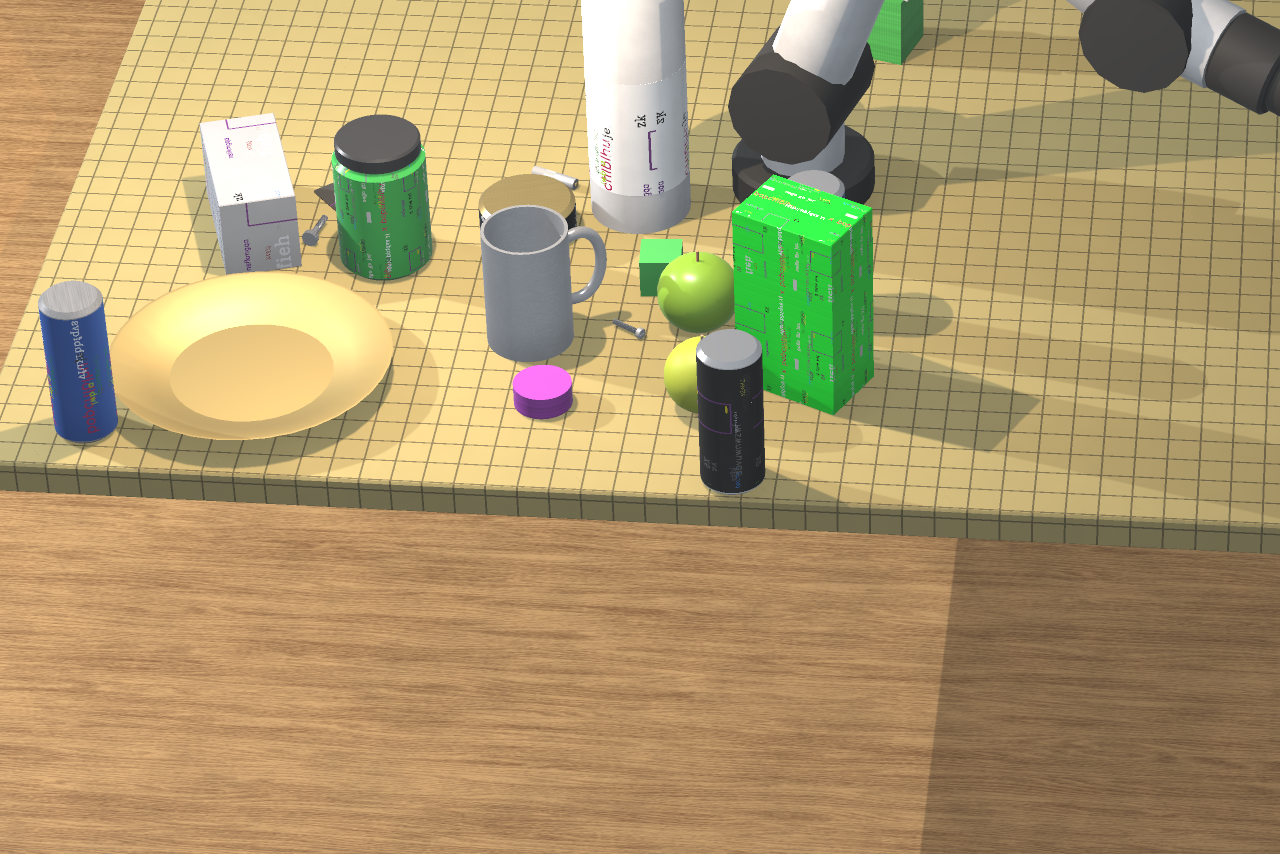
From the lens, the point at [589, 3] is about 4.10 meters away.
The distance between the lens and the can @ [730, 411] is 3.86 meters.
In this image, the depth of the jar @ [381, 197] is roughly 4.12 meters.
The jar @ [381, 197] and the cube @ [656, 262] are 0.24 meters apart.
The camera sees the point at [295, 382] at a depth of 4.06 meters.
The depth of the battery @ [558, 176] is 4.28 meters.
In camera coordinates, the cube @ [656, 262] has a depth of 4.12 meters.
